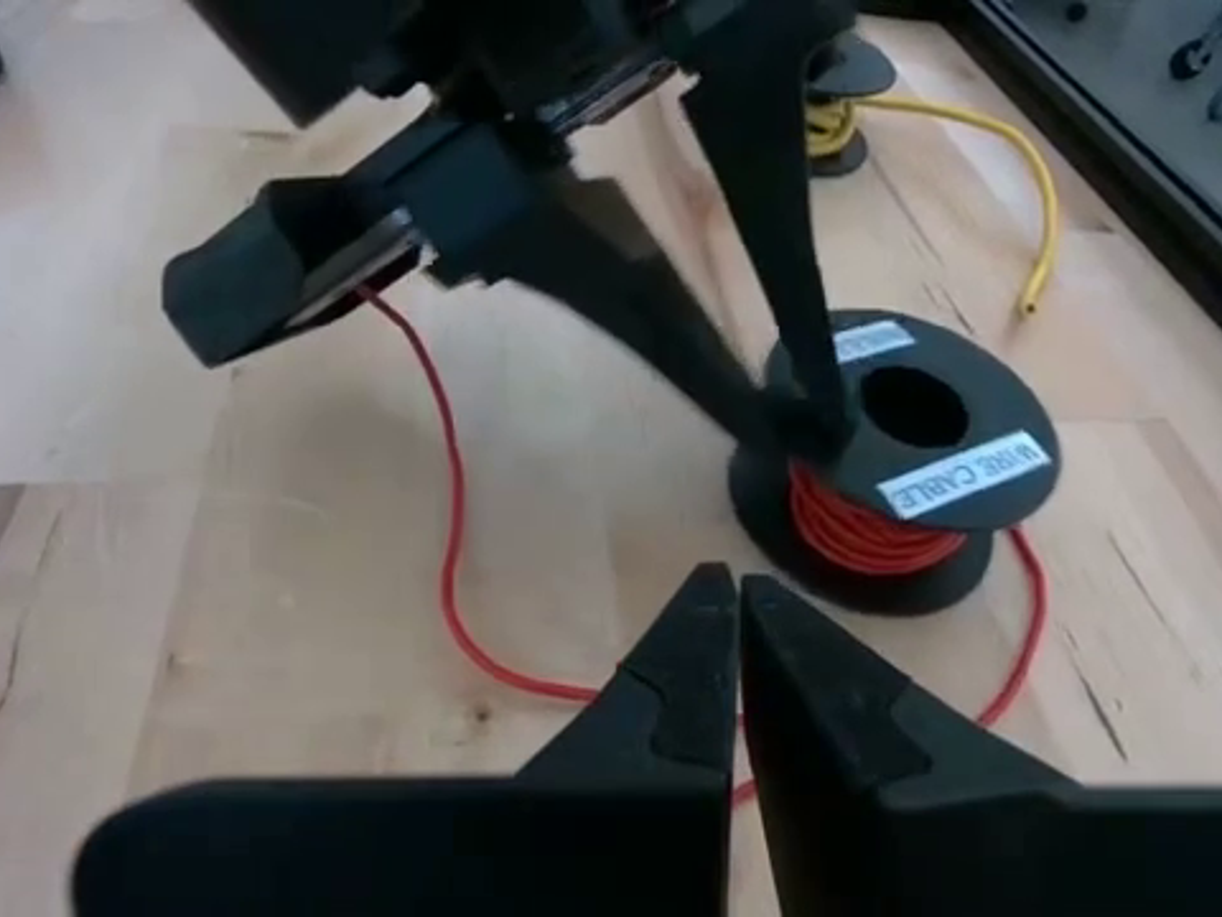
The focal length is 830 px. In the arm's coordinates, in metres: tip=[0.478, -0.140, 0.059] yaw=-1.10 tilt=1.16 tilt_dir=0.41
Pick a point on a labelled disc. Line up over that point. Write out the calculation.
Labelled disc: pixel (920, 594)
Going straight down, the gripper lands at: (672, 796)
Offset right in the picture ≈ 0.056 m
Offset up in the picture ≈ 0.048 m
Picture right, in the arm's axes = (cos(yaw), sin(yaw)) = (cos(-1.10), sin(-1.10)) = (0.454, -0.891)
Picture up, in the arm's axes = (-sin(yaw), cos(yaw)) = (0.891, 0.454)
Move = offset right × picture right + offset up × picture up = 0.056 × (0.454, -0.891) + 0.048 × (0.891, 0.454) = (0.068, -0.028) m
New position = tip + move = (0.478, -0.140) + (0.068, -0.028) = (0.546, -0.168) m
Distance to move = √(0.068² + (-0.028)²) = 0.074 m
Lined up to begin with (within 0.02 m)? 0.074 ≥ 0.02, so no
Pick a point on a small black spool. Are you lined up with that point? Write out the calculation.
Small black spool: pixel (953, 429)
Going straight down, the gripper lands at: (672, 796)
Offset right in the picture ≈ 0.060 m
Offset up in the picture ≈ 0.073 m
Picture right, in the arm's axes = (cos(yaw), sin(yaw)) = (cos(-1.10), sin(-1.10)) = (0.454, -0.891)
Picture up, in the arm's axes = (-sin(yaw), cos(yaw)) = (0.891, 0.454)
Move = offset right × picture right + offset up × picture up = 0.060 × (0.454, -0.891) + 0.073 × (0.891, 0.454) = (0.092, -0.020) m
New position = tip + move = (0.478, -0.140) + (0.092, -0.020) = (0.570, -0.160) m
Distance to move = √(0.092² + (-0.020)²) = 0.094 m
Lined up (within 0.02 m)? 0.094 ≥ 0.02, so no
